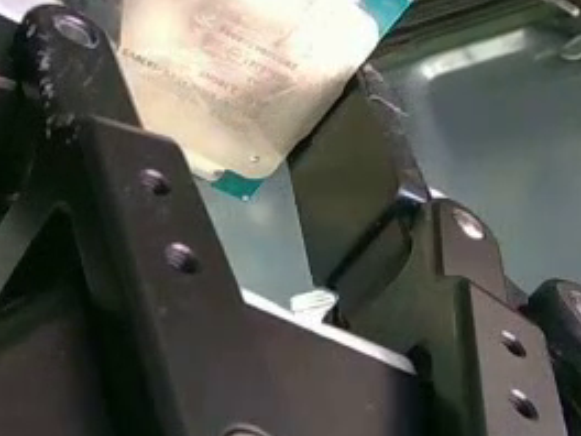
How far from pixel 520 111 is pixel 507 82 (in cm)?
1.8

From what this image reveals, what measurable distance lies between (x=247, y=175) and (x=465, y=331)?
0.227ft

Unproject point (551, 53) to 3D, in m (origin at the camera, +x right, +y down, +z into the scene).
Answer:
(0.098, -0.063, 0.342)

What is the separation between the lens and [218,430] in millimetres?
66

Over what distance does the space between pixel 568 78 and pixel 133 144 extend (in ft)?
0.888

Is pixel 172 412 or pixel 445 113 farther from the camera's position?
pixel 445 113

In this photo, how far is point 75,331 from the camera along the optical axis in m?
0.074

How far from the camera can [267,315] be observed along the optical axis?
9.1 cm

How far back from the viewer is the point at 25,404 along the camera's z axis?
6.6cm

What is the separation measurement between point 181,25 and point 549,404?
0.078 metres

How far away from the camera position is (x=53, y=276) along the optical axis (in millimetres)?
90

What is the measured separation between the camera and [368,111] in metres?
0.144

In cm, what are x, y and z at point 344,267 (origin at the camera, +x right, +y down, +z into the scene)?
(0.8, 0.7, 13.4)

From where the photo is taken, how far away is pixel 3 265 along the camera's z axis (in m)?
0.095

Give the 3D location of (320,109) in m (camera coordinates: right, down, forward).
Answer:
(0.005, -0.019, 0.152)

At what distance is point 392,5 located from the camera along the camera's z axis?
142 millimetres

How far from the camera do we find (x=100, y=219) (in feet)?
0.259

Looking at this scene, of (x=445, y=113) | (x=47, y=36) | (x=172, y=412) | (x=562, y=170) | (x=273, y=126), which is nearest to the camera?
(x=172, y=412)

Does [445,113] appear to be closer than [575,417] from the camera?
No

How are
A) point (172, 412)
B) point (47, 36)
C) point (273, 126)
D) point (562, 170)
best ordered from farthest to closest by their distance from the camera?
point (562, 170) > point (273, 126) > point (47, 36) > point (172, 412)

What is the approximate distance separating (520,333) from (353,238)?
3.6cm

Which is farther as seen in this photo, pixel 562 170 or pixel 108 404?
pixel 562 170

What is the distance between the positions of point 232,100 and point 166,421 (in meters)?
0.091
